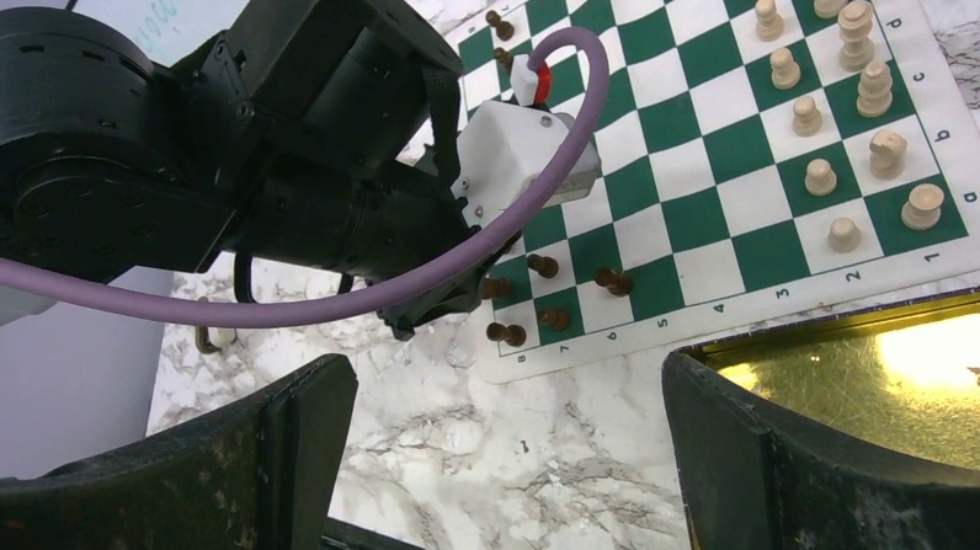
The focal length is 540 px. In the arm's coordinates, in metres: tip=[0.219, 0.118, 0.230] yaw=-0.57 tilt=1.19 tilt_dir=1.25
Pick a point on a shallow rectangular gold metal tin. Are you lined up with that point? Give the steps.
Shallow rectangular gold metal tin: pixel (915, 374)
Spot straight below the gripper: (707, 399)
Offset right in the picture ≈ 0.108 m
Offset up in the picture ≈ 0.008 m
Picture right, in the arm's axes = (cos(yaw), sin(yaw)) = (cos(-0.57), sin(-0.57)) = (0.842, -0.540)
Picture up, in the arm's axes = (-sin(yaw), cos(yaw)) = (0.540, 0.842)
Move = offset right * picture right + offset up * picture up = 0.108 * (0.842, -0.540) + 0.008 * (0.540, 0.842) = (0.095, -0.052) m
New position = tip + move = (0.219, 0.118) + (0.095, -0.052) = (0.314, 0.066) m
Distance to move = sqrt(0.095^2 + (-0.052)^2) = 0.108 m
Lined up (within 0.02 m)? 0.108 >= 0.02, so no
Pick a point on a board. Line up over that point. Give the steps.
Board: pixel (701, 215)
Spot straight below the gripper: (707, 399)
Offset right in the picture ≈ 0.008 m
Offset up in the picture ≈ 0.118 m
Picture right, in the arm's axes = (cos(yaw), sin(yaw)) = (cos(-0.57), sin(-0.57)) = (0.842, -0.540)
Picture up, in the arm's axes = (-sin(yaw), cos(yaw)) = (0.540, 0.842)
Move = offset right * picture right + offset up * picture up = 0.008 * (0.842, -0.540) + 0.118 * (0.540, 0.842) = (0.070, 0.095) m
New position = tip + move = (0.219, 0.118) + (0.070, 0.095) = (0.289, 0.213) m
Distance to move = sqrt(0.070^2 + 0.095^2) = 0.118 m
Lined up to begin with (within 0.02 m)? 0.118 >= 0.02, so no
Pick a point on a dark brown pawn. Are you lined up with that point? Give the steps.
Dark brown pawn: pixel (611, 279)
Spot straight below the gripper: (707, 399)
Offset right in the picture ≈ -0.047 m
Offset up in the picture ≈ 0.077 m
Picture right, in the arm's axes = (cos(yaw), sin(yaw)) = (cos(-0.57), sin(-0.57)) = (0.842, -0.540)
Picture up, in the arm's axes = (-sin(yaw), cos(yaw)) = (0.540, 0.842)
Move = offset right * picture right + offset up * picture up = -0.047 * (0.842, -0.540) + 0.077 * (0.540, 0.842) = (0.002, 0.090) m
New position = tip + move = (0.219, 0.118) + (0.002, 0.090) = (0.221, 0.208) m
Distance to move = sqrt(0.002^2 + 0.090^2) = 0.090 m
Lined up (within 0.02 m)? 0.090 >= 0.02, so no
